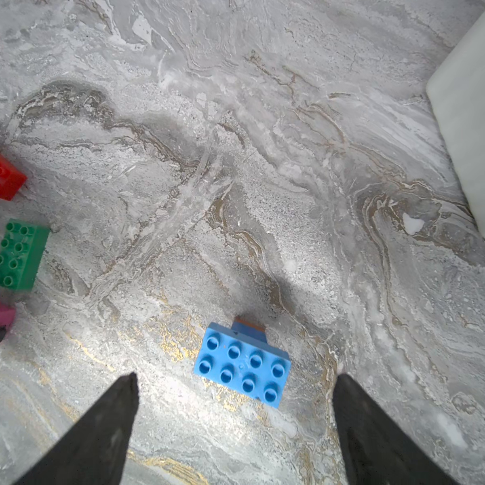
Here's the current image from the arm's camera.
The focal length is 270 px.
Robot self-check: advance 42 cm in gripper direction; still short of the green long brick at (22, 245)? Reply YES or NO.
NO

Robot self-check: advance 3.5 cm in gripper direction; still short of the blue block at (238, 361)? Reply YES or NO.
YES

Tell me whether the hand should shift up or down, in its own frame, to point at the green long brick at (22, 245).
You'd move down.

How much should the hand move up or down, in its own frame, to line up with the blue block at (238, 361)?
You'd move 7.1 cm down.

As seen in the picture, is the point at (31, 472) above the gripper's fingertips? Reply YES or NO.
NO.

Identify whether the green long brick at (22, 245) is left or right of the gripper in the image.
My answer: left.

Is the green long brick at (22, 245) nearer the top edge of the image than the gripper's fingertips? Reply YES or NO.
YES.

